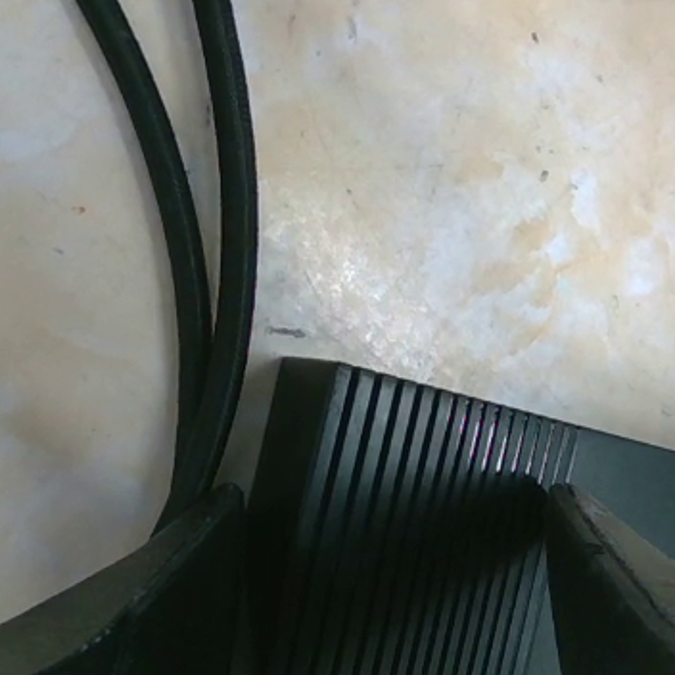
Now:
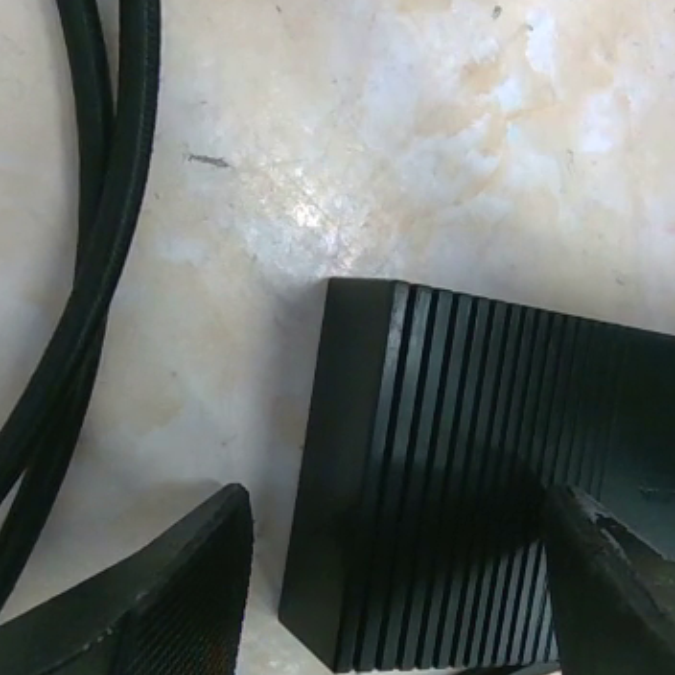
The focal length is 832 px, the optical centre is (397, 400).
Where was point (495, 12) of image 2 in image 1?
[543, 176]
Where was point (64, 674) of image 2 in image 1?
on the gripper
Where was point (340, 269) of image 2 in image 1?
hidden
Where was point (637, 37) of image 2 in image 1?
[673, 186]
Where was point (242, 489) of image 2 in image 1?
moved
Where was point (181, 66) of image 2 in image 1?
[262, 249]
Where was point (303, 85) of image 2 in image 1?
[372, 257]
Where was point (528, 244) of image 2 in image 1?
[579, 385]
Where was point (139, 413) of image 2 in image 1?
hidden
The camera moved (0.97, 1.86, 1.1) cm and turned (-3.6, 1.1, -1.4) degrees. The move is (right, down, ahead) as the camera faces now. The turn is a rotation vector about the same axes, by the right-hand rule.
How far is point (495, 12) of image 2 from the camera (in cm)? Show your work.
Same point in image 1: (543, 176)
Lens distortion: small
With the camera's turn undone = (543, 176) rotated by (3.6, -1.1, 1.4) degrees = (535, 123)
Disparity in y = 123 - 12 = 111 px
Pixels from centre = 123 - 400 = -277 px
Depth = (focal length * move down - pixels from centre * move ahead) / disparity = (832 * 1.86 - (-277) * 1.1) / 111 = (1547.52 - (-304.7)) / 111 = 1852.22 / 111 = 16.7 cm
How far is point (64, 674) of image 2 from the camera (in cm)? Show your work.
Same point in image 1: it moves with the camera, so can't triangulate
Estimated depth ≈ 6.9 cm
